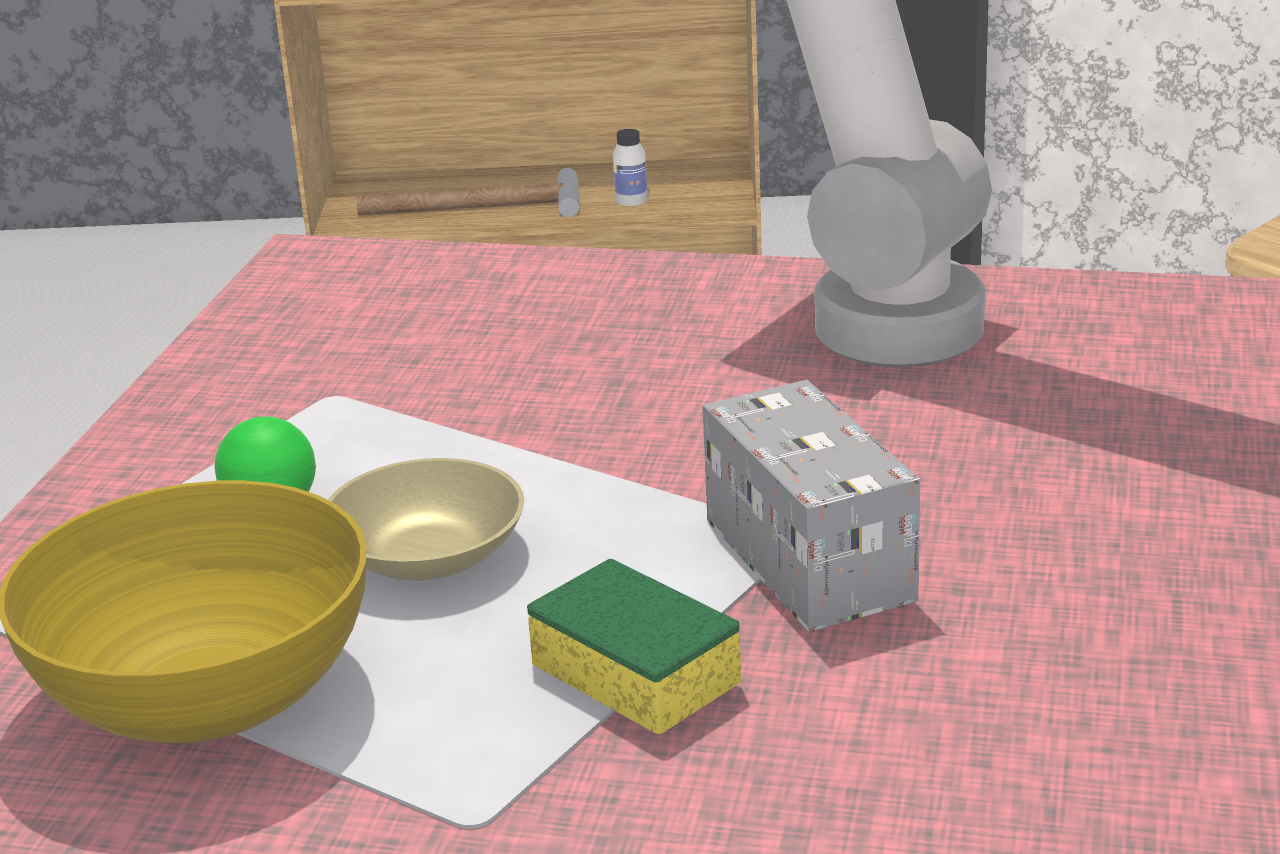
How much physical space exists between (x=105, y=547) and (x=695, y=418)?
1.239 feet

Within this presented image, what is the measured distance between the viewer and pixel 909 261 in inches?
50.61

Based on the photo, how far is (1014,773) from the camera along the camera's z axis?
0.956 meters

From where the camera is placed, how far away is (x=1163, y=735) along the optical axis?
0.975 metres

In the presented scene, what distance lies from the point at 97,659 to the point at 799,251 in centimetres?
243.0

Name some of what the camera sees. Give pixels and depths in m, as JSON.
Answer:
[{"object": "bowl", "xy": [187, 607], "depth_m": 1.083}]

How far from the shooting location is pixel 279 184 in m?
3.596

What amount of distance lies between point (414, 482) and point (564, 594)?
177mm

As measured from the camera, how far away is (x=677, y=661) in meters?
0.981

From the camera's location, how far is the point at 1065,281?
142.6cm

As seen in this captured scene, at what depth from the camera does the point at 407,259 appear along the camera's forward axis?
59.74 inches

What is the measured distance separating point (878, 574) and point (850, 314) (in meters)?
0.296

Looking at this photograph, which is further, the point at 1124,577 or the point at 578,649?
the point at 1124,577

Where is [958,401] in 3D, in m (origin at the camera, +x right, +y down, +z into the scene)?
(0.195, -0.016, 1.280)

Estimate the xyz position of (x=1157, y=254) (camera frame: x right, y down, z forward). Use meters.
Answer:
(0.686, -0.229, 2.764)

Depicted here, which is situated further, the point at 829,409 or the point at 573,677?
the point at 829,409

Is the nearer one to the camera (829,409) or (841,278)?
(829,409)

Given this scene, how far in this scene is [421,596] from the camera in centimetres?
111.0
